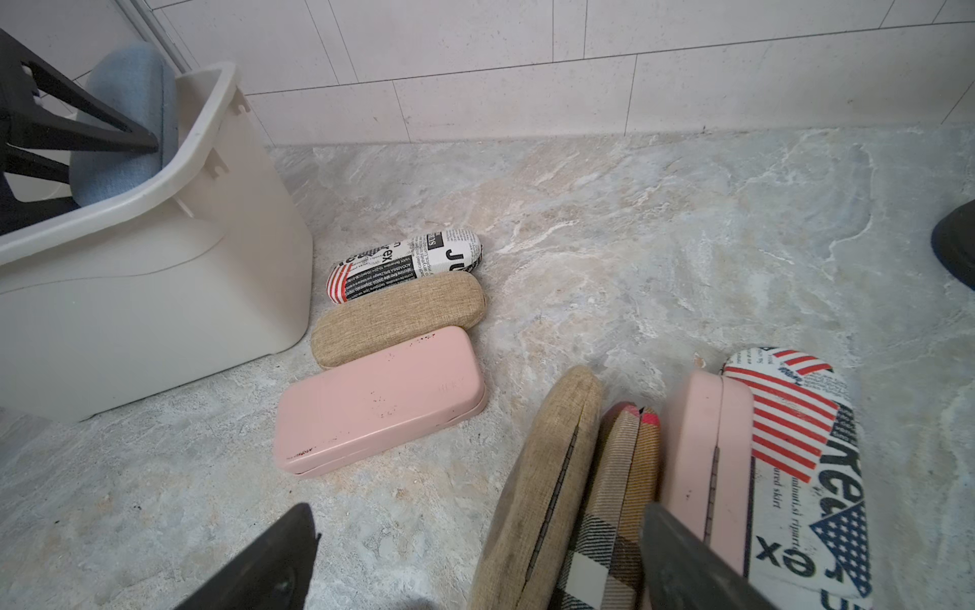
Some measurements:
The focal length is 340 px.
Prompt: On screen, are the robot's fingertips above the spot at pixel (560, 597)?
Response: Yes.

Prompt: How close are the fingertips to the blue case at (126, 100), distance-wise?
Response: Around 0.352 metres, I'd say.

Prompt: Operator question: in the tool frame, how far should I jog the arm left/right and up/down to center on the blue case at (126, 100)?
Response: Go 0.250 metres to the left and 0.112 metres up.

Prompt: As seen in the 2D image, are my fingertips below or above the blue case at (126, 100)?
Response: The fingertips appear below the blue case at (126, 100) in the 2D image.

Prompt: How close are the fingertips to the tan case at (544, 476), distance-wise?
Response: Around 0.098 metres, I'd say.

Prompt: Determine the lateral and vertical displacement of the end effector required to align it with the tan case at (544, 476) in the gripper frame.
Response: To center the tan case at (544, 476) on the tool axis, the gripper moves 0.037 metres to the right and 0.061 metres down.

